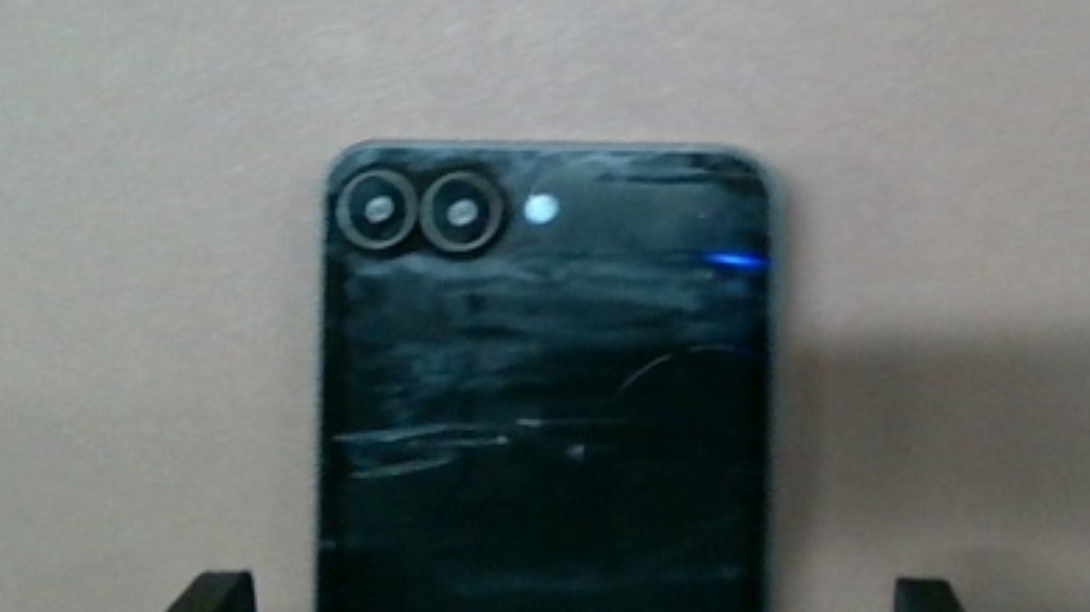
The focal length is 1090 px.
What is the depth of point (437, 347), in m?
0.165
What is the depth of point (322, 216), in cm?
18.2
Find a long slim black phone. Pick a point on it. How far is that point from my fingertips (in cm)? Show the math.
Where the fingertips would meet: pixel (584, 604), depth: about 16.4 cm
Long slim black phone: pixel (546, 367), depth: about 16.4 cm
Forward = object depth - fingertip depth = 16.4 - 16.4 = 0.0 cm
Right of the fingertips: about -0.6 cm
Down from the fingertips: about -3.6 cm
Distance = sqrt(forward^2 + right^2 + down^2) = sqrt(0.0^2 + (-0.6)^2 + (-3.6)^2) = 3.6 cm
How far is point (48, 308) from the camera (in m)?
0.188
